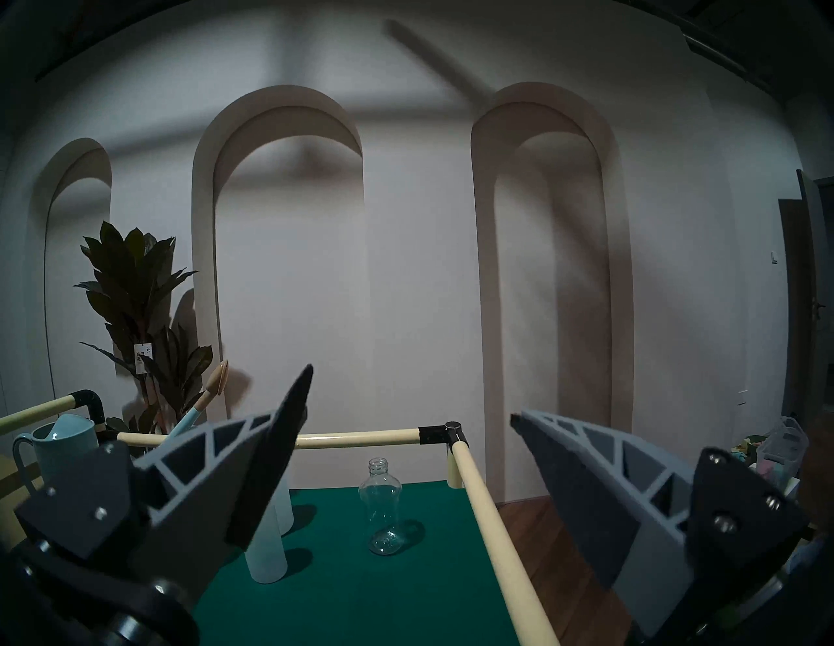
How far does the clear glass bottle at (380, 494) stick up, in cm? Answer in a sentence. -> Its top is 13.4 cm up.
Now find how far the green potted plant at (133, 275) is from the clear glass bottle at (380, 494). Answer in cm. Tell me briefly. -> ~130.6 cm
